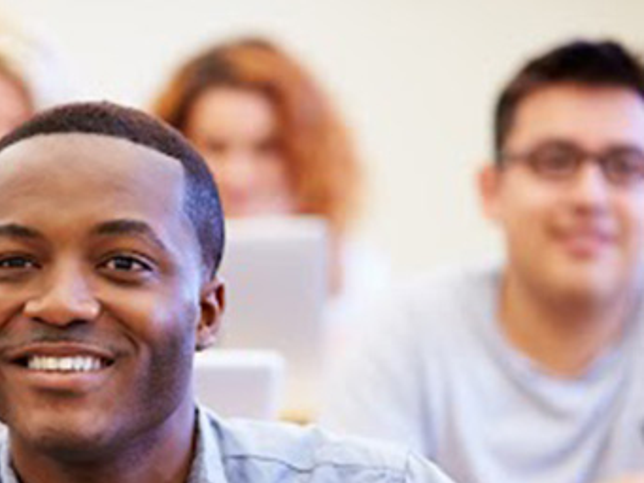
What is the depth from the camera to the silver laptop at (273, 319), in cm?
545.9
